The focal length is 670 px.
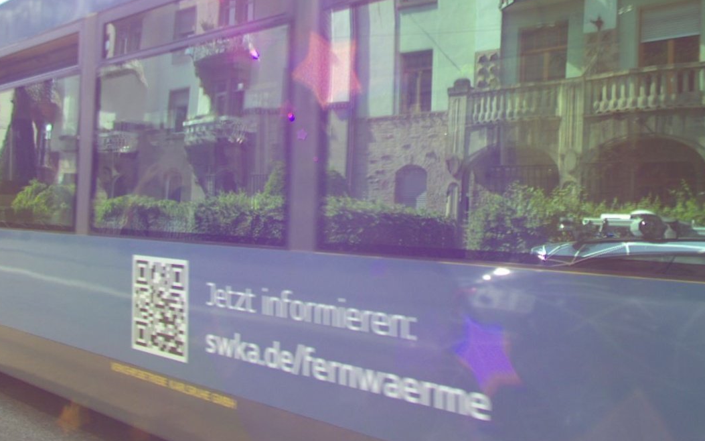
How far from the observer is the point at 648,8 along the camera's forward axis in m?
4.02

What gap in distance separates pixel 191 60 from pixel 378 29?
448cm

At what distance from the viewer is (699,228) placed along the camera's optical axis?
157 inches

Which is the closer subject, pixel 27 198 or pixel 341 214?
pixel 341 214

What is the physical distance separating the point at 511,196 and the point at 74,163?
111 inches

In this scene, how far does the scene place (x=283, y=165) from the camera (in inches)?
111

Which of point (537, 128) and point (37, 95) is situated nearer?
point (537, 128)

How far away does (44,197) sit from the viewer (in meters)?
5.06

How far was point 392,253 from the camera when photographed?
461 centimetres

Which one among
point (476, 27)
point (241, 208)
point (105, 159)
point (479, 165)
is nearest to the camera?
point (479, 165)

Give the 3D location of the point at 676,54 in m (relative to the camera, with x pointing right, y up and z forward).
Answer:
(1.62, 0.81, 3.38)

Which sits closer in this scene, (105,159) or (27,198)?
(105,159)

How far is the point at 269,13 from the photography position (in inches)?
112

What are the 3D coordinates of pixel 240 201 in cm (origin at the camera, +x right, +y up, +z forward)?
(-57, 10, 336)

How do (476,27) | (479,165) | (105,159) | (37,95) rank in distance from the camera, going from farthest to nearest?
(37,95)
(476,27)
(105,159)
(479,165)

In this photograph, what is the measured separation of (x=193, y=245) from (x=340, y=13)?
401 centimetres

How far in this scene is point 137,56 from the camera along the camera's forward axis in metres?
3.62

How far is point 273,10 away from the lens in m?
2.83

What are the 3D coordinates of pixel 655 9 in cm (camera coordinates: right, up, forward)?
(181, 123, 401)

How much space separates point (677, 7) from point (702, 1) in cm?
35

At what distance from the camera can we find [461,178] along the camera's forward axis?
7.65 feet

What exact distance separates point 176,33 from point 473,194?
1.77 metres

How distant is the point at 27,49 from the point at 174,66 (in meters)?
2.17
